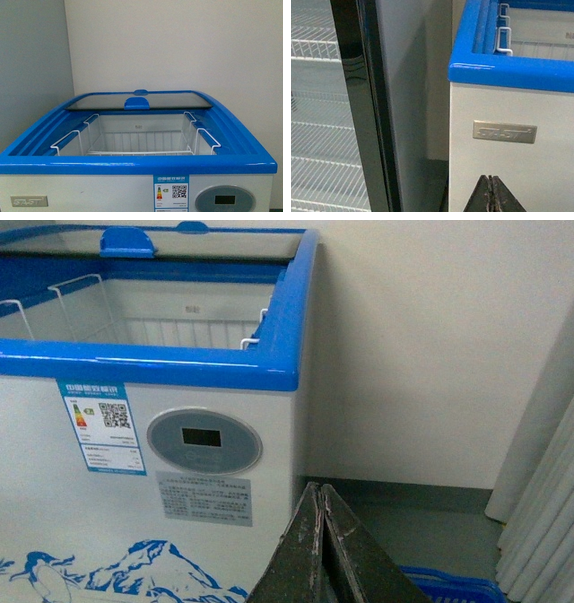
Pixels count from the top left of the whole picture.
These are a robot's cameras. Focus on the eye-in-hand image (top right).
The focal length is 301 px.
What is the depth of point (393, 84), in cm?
40.4
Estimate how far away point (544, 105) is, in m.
0.318
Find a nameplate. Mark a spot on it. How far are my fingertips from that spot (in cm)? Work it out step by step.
Where the fingertips would meet: at (486, 186), depth ≈ 10.2 cm
Nameplate: at (503, 132), depth ≈ 34.2 cm
Ahead = object depth - fingertip depth = 34.2 - 10.2 = 24.0 cm
Right of the fingertips ≈ 4.1 cm
Down from the fingertips ≈ -1.0 cm
Straight-line distance = sqrt(ahead^2 + right^2 + down^2) = sqrt(24.0^2 + 4.1^2 + (-1.0)^2) = 24.4 cm
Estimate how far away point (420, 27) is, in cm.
53.2
